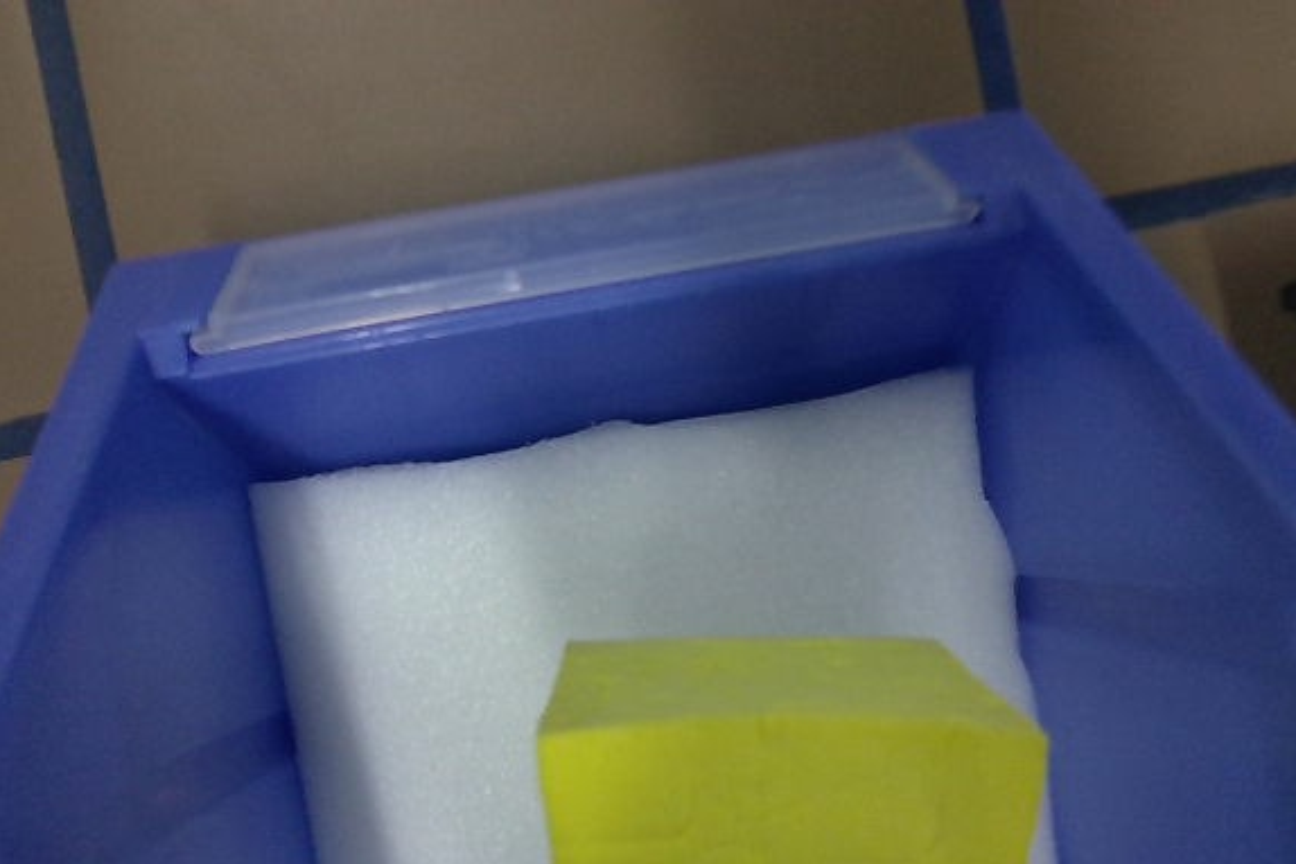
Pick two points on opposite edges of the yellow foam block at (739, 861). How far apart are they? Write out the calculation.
Actual size ≈ 5.8 cm
Edges: (556, 861), (1023, 861)
Size in pixels = 1023 - 556 = 467 px
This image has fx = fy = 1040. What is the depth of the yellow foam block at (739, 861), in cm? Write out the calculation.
Depth = focal length · actual size / size in pixels = 1040 · 5.8 / 467 = 12.9 cm
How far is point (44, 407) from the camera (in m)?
0.260
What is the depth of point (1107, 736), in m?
0.214
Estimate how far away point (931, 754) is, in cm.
12.6
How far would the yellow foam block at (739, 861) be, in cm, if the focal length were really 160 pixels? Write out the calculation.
Depth = focal length · actual size / size in pixels = 160 · 5.8 / 467 = 2.0 cm
